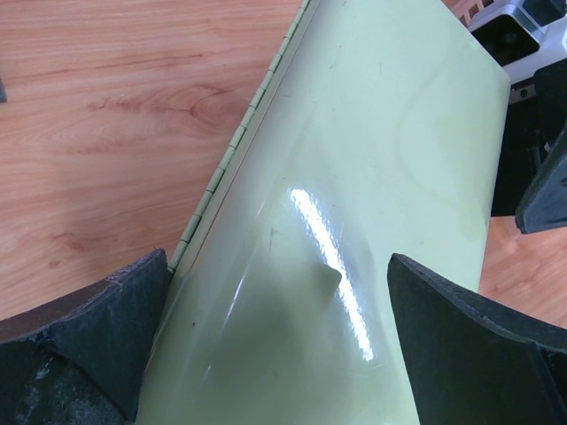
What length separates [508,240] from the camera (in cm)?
47.8

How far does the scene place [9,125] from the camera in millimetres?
304

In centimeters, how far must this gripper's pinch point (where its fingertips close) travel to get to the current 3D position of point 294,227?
1.5

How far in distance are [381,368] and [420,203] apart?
82 mm

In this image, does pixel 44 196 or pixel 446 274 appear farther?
pixel 44 196

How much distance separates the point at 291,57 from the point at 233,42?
0.839 feet

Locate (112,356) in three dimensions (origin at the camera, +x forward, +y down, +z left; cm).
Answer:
(9.8, 3.7, 4.4)

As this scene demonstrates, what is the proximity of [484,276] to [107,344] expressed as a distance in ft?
1.483

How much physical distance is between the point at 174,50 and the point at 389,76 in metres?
0.257

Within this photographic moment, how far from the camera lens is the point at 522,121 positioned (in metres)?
0.291

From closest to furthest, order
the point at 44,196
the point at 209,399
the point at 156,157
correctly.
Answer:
the point at 209,399
the point at 44,196
the point at 156,157

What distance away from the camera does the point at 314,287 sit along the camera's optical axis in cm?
15.2

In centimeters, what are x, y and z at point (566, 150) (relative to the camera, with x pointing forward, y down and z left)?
(20.9, -3.4, -15.5)

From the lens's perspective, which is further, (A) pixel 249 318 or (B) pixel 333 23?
(B) pixel 333 23

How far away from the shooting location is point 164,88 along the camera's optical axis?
0.362m

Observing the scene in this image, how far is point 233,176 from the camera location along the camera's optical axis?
0.497 ft

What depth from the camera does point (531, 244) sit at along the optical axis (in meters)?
0.491

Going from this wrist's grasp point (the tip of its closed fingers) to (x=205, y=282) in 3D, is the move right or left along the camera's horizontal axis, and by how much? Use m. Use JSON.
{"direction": "left", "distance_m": 0.025}

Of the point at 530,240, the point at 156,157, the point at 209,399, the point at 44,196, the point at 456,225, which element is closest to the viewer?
the point at 209,399

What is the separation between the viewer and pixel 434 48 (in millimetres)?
222

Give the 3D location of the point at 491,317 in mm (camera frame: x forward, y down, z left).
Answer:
(86, 24, -47)

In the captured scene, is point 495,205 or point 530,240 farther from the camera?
point 530,240

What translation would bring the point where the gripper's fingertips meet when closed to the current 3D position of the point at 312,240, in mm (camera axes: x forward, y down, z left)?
(6, -8, -14)

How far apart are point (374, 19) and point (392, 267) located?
0.133 metres

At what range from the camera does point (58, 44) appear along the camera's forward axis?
0.335 meters

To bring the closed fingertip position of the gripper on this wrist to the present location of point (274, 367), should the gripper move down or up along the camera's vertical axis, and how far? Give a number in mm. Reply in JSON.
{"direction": "down", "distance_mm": 38}

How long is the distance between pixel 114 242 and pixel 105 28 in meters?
0.203
